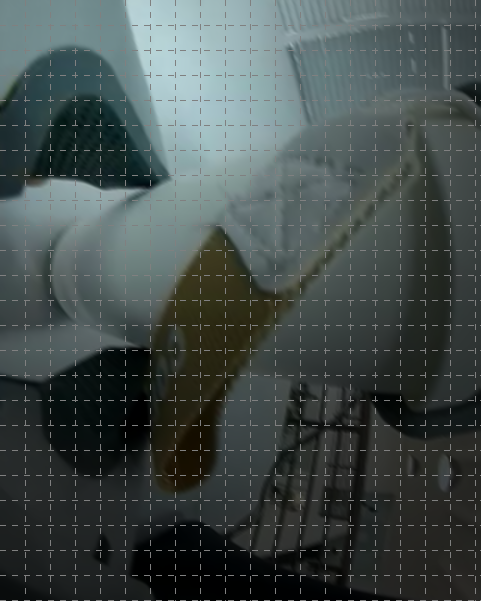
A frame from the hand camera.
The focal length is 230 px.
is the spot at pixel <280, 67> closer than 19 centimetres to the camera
nope
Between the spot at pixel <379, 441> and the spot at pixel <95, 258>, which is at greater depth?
the spot at pixel <379, 441>
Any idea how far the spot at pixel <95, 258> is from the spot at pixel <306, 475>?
307.3 centimetres
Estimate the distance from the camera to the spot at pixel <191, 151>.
20.6 centimetres
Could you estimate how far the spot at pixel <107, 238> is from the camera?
7.9 centimetres
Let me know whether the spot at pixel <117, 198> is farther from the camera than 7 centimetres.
yep
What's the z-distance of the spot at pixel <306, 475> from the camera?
230.1 centimetres
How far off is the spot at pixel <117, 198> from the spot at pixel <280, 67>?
55.8 centimetres
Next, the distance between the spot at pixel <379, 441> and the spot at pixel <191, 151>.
369.4 centimetres
